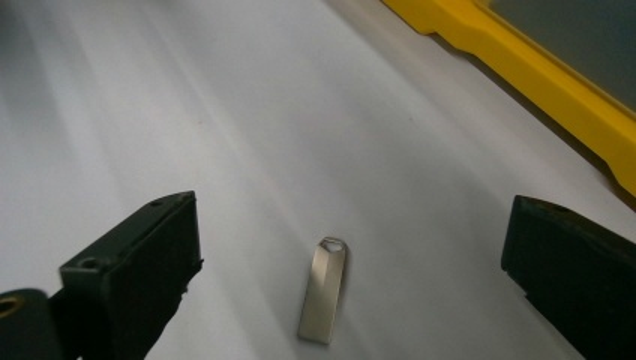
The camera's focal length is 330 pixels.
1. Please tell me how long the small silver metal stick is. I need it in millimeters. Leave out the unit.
39
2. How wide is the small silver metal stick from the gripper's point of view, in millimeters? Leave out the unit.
13
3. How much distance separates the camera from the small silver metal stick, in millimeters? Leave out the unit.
124
